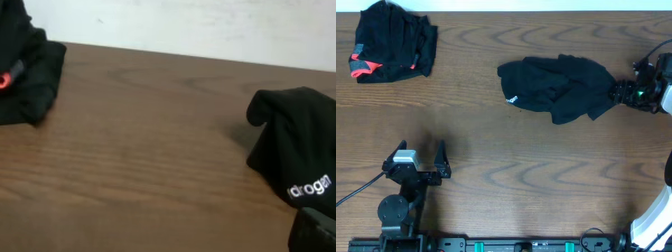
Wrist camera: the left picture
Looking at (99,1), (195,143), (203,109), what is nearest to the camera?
(195,143)

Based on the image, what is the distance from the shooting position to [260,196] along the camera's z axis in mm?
387

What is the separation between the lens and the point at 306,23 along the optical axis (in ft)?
2.14

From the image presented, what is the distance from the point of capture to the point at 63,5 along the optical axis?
554 millimetres

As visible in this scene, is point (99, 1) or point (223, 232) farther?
point (99, 1)

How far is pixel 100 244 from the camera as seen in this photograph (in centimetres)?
29.2

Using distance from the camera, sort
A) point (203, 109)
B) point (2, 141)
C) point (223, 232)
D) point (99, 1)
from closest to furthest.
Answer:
point (223, 232) → point (2, 141) → point (203, 109) → point (99, 1)

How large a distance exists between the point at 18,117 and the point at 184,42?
13.40 inches

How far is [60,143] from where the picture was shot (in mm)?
379

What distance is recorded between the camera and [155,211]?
33.5 cm

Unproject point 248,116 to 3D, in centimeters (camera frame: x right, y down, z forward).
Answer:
(8.3, -1.0, 40.8)

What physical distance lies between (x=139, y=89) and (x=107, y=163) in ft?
0.54

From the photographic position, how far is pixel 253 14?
0.62 meters

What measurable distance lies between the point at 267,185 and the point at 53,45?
0.33 m

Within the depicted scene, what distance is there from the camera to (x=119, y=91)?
49.4 centimetres

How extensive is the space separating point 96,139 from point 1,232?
15.0 centimetres

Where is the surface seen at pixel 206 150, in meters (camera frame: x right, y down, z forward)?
(0.042, 0.027, 0.430)

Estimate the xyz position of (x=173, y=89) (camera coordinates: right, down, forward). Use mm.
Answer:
(7, -52, 531)

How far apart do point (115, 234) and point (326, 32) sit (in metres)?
0.54

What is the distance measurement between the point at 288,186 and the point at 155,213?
0.13m

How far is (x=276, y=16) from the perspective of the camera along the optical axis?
634 mm

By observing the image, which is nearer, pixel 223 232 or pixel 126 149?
pixel 223 232

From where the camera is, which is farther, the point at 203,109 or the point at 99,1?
the point at 99,1
